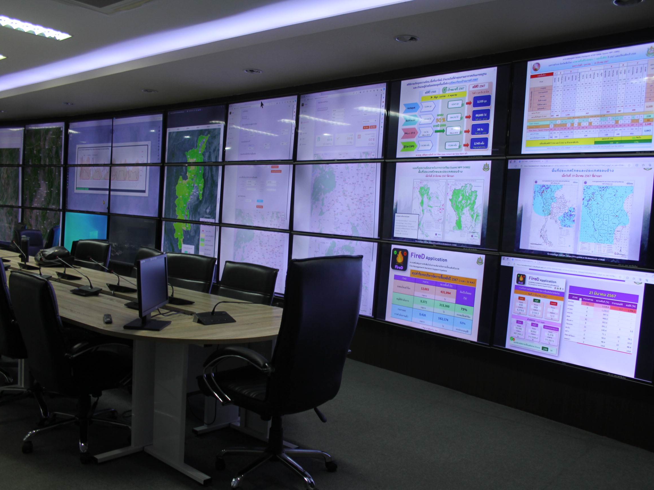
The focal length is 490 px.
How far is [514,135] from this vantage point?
3.66m

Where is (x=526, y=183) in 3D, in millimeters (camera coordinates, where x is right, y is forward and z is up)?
(1490, 3608, 458)

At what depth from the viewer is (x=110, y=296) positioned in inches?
133

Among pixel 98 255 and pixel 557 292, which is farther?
pixel 98 255

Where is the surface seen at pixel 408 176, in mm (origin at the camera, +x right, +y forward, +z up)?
(713, 4255, 597)

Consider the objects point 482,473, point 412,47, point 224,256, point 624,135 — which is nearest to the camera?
point 482,473

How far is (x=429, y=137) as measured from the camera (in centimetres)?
412

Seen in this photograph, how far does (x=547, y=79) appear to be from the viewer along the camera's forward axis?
3.51m

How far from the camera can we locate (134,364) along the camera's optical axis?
2698 millimetres

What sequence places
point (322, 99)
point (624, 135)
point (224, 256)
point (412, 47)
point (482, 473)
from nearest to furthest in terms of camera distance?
point (482, 473) < point (624, 135) < point (412, 47) < point (322, 99) < point (224, 256)

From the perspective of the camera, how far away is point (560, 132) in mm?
3450

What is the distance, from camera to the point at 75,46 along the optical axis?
16.1 feet

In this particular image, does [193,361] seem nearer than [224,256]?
Yes

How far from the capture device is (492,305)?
3.76 meters

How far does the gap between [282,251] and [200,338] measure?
2.88 m

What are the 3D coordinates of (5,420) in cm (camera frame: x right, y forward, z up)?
(-199, 305, -109)

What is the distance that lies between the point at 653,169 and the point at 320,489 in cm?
279

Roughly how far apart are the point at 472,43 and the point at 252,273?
2414 millimetres

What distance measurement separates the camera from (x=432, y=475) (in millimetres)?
2657

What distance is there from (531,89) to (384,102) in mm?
1303

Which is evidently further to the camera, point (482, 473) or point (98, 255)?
point (98, 255)

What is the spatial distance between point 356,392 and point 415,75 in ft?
8.94

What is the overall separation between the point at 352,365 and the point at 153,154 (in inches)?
164
